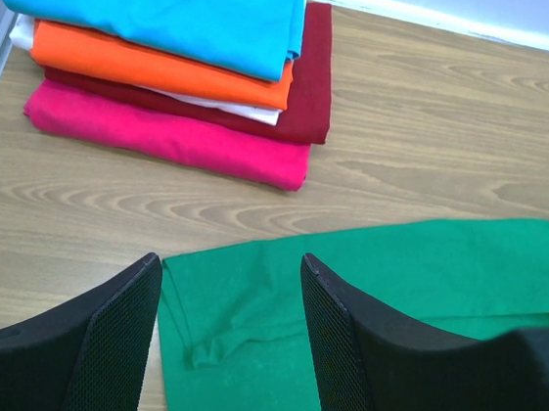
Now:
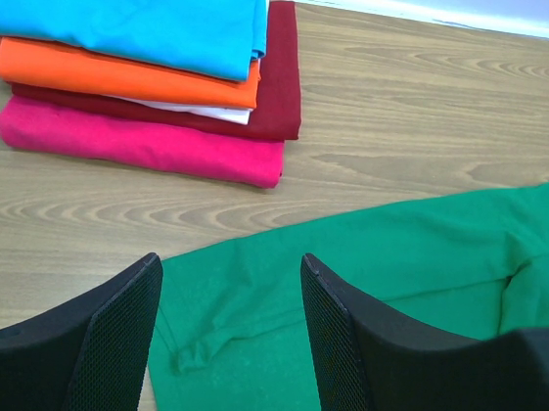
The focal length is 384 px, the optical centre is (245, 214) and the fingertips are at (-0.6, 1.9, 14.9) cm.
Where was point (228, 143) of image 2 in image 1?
[255, 142]
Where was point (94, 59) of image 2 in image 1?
[129, 48]
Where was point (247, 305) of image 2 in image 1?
[266, 309]
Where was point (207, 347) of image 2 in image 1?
[222, 346]
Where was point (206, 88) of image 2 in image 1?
[238, 86]
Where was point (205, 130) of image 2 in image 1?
[233, 128]
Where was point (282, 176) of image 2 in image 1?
[306, 180]
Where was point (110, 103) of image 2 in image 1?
[140, 93]
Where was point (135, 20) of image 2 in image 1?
[173, 13]
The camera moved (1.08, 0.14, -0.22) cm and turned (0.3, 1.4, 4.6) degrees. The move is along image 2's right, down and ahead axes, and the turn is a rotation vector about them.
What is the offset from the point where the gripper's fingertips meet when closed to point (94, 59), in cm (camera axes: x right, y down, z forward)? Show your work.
Same point in image 1: (129, 48)
Lens distortion: small
Corrected for the turn = (129, 48) rotated by (-0.3, -1.4, -4.6) degrees = (106, 59)
Shift in x = 106 − 94 = 12 px
Pixels from centre = 106 − 245 = -139 px
Depth = (focal length × move right − pixels from centre × move ahead) / shift = (384 × 1.08 − (-139) × (-0.22)) / 12 = (414.72 − 30.58) / 12 = 384.14 / 12 = 32.0 cm
Right of the camera = (x − centre x) × depth / focal length = (94 − 245) × 32.0 / 384 = -12.6 cm
Down from the camera = (y − centre y) × depth / focal length = (59 − 214) × 32.0 / 384 = -12.9 cm
From the fingertips = (right, down, depth) − fingertips = (-12.6, -12.9, 32.0) − (-0.6, 1.9, 14.9) = (-12.0, -14.8, 17.1) cm
Between the fingers? no
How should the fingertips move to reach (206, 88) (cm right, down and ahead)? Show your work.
Same point in image 1: (238, 86)
Lens distortion: small
Corrected for the turn = (238, 86) rotated by (-0.3, -1.4, -4.6) degrees = (218, 89)
Shift in x = 218 − 206 = 12 px
Pixels from centre = 218 − 245 = -27 px
Depth = (focal length × move right − pixels from centre × move ahead) / shift = (384 × 1.08 − (-27) × (-0.22)) / 12 = (414.72 − 5.94) / 12 = 408.78 / 12 = 34.1 cm
Right of the camera = (x − centre x) × depth / focal length = (206 − 245) × 34.1 / 384 = -3.5 cm
Down from the camera = (y − centre y) × depth / focal length = (88 − 214) × 34.1 / 384 = -11.2 cm
From the fingertips = (right, down, depth) − fingertips = (-3.5, -11.2, 34.1) − (-0.6, 1.9, 14.9) = (-2.9, -13.1, 19.2) cm
Between the fingers? no
